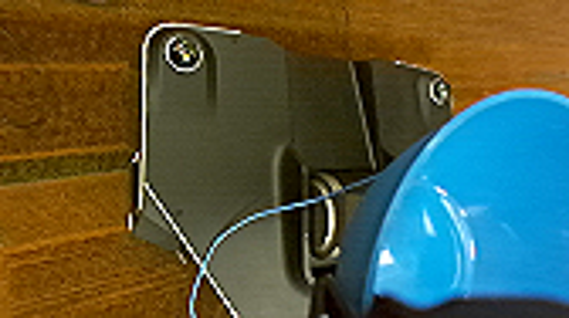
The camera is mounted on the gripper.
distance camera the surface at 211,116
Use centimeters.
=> 45 centimeters.
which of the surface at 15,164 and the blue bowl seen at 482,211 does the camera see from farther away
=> The surface at 15,164.
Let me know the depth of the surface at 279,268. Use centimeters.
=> 44 centimeters.
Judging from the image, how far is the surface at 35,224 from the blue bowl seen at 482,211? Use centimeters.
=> 76 centimeters.
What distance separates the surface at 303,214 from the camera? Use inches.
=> 17 inches.
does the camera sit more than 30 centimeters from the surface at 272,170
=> Yep.
